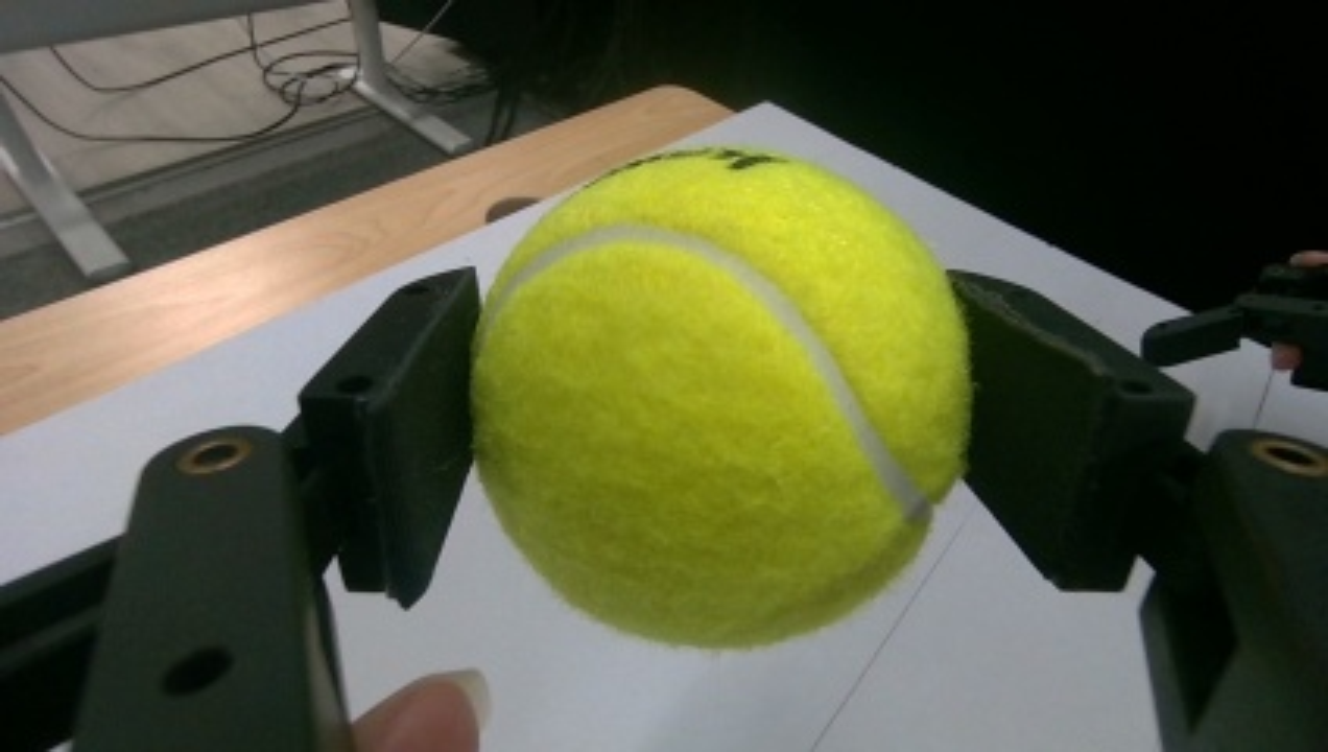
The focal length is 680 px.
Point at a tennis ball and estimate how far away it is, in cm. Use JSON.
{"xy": [721, 390], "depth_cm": 7.8}
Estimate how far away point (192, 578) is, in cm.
5.7
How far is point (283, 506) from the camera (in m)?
0.066
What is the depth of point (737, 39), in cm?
137.7
